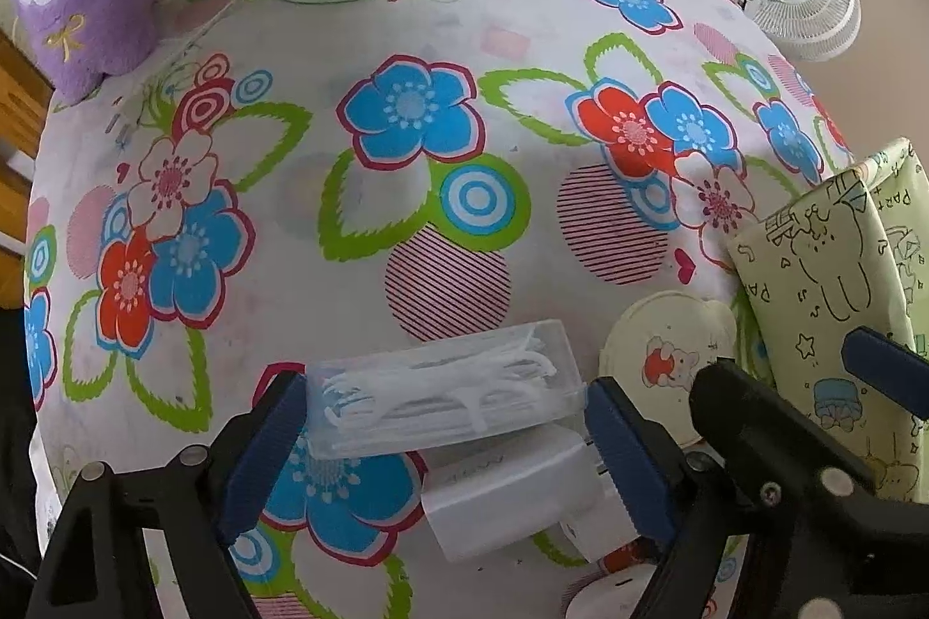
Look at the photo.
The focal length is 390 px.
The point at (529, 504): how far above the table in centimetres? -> 4 centimeters
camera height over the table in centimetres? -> 17 centimeters
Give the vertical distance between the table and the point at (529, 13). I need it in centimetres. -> 0 centimeters
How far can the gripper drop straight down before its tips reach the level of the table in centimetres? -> 3 centimeters
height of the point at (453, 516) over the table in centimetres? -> 4 centimeters
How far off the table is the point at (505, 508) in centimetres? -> 4 centimeters
